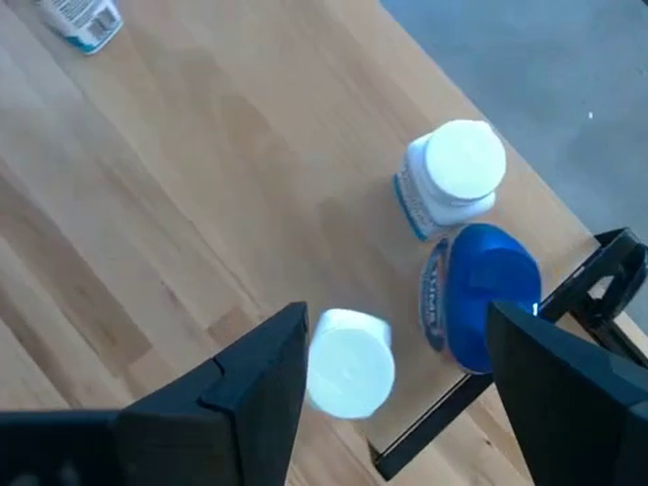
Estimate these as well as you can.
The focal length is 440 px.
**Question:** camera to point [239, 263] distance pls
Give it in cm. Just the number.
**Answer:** 27.9

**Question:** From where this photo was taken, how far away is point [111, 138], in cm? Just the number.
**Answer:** 45.5

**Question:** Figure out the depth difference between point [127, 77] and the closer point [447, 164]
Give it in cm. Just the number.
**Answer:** 9.9

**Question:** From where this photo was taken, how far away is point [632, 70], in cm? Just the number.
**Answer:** 137.7

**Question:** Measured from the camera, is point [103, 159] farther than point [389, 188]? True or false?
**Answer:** True.

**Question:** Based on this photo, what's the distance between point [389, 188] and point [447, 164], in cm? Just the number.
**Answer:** 8.6

